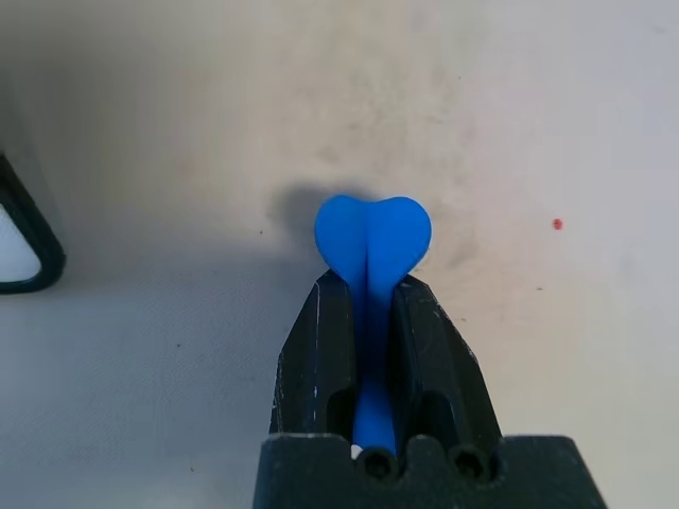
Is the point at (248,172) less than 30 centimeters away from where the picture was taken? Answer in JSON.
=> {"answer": true}
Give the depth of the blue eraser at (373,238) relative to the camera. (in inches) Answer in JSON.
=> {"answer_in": 4.2}
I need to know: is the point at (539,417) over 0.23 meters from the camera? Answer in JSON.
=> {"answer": false}
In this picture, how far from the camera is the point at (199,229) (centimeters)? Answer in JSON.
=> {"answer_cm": 12.7}
